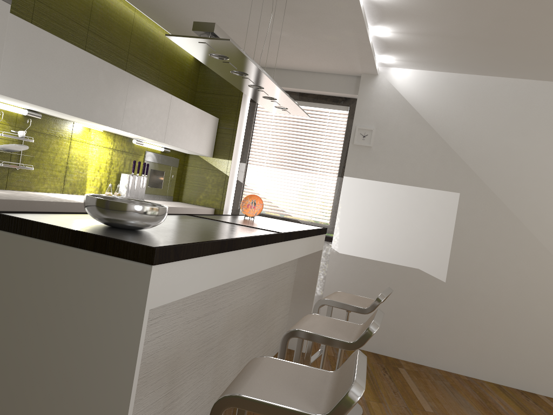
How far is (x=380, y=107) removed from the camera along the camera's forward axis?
15.3 feet

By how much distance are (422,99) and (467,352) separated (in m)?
2.39

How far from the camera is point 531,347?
4260 mm

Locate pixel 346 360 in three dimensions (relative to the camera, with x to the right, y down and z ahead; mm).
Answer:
(257, 559, 1749)

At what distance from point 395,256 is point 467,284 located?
69 cm

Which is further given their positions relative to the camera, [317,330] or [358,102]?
[358,102]

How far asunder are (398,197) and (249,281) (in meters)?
2.12

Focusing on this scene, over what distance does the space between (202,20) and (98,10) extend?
0.81 m

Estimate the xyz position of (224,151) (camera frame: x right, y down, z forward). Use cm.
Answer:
(-57, -62, 523)

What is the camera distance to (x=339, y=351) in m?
3.24

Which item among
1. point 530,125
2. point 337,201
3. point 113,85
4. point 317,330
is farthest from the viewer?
point 337,201

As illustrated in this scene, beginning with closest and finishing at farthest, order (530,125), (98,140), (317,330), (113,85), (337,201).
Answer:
(317,330), (113,85), (98,140), (530,125), (337,201)

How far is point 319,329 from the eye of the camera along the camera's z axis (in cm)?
232

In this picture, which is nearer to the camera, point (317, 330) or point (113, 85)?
point (317, 330)

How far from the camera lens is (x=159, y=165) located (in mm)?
4831

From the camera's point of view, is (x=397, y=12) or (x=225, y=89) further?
(x=225, y=89)

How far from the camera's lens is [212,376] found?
8.88ft

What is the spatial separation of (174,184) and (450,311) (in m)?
3.07

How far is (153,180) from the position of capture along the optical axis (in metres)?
4.77

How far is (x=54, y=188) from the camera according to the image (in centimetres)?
352

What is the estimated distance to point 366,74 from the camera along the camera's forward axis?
15.5 ft

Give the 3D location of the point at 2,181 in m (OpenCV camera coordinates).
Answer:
(-1.76, -0.16, 3.08)

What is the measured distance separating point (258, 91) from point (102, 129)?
1541 millimetres
